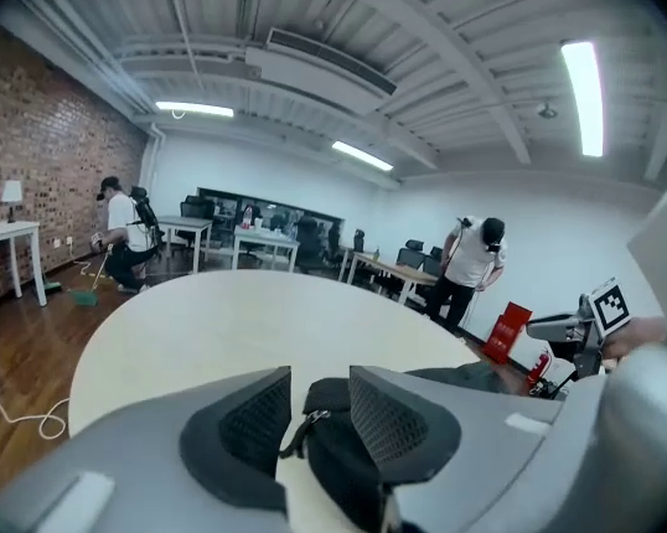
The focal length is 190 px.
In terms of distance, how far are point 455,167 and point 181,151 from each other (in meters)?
5.313

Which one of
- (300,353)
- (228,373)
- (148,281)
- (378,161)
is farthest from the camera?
(378,161)

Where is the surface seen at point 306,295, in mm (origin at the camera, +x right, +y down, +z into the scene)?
(-98, 108, 680)

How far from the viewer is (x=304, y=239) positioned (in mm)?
3030

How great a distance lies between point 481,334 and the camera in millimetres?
2319

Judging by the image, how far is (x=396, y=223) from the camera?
13.966 ft

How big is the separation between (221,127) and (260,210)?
6.266 ft

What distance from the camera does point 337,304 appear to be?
675 mm

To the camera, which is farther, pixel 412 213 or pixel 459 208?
pixel 412 213

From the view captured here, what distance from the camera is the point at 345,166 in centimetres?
381.9

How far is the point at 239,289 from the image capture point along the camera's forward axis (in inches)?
22.64

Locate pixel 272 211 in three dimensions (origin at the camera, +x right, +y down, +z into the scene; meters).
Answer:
(-1.409, -1.295, 4.120)

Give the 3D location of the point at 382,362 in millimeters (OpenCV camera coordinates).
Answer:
(116, 222, 399)

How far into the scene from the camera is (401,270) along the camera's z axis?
83.15 inches

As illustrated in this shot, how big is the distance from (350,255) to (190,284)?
3717 mm

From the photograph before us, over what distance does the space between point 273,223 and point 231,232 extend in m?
1.000

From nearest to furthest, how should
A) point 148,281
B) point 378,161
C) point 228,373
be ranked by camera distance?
point 228,373 < point 148,281 < point 378,161

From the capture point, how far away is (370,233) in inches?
200.30

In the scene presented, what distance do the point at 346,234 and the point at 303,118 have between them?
2.922 metres

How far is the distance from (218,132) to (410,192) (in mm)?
4099

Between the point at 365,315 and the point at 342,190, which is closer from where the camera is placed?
the point at 365,315

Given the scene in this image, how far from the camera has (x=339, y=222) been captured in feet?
15.801
